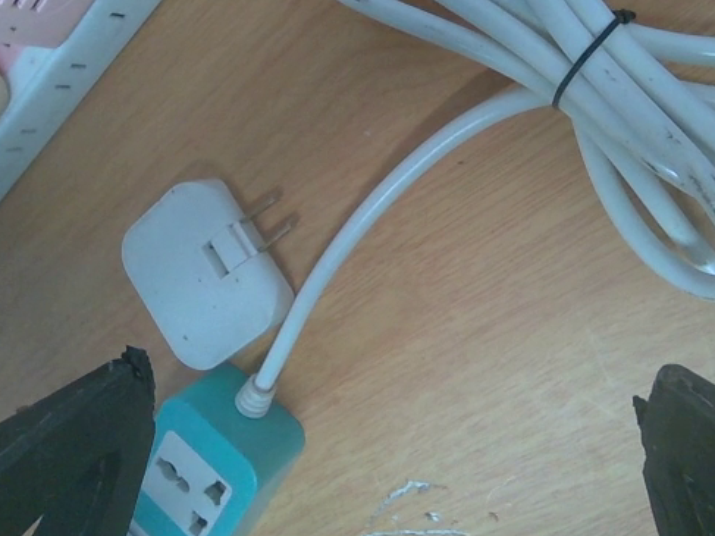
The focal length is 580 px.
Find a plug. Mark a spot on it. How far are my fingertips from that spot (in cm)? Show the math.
Where the fingertips would meet: pixel (397, 394), depth ~ 9.5 cm
Plug: pixel (207, 278), depth ~ 21.8 cm
Ahead = object depth - fingertip depth = 21.8 - 9.5 = 12.3 cm
Right of the fingertips ~ -7.1 cm
Down from the fingertips ~ 0.0 cm
Total distance = sqrt(ahead**2 + right**2 + down**2) = sqrt(12.3**2 + (-7.1)**2 + 0.0**2) = 14.2 cm
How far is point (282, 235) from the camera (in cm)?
21.8
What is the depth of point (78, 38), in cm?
22.0
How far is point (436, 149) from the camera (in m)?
0.179
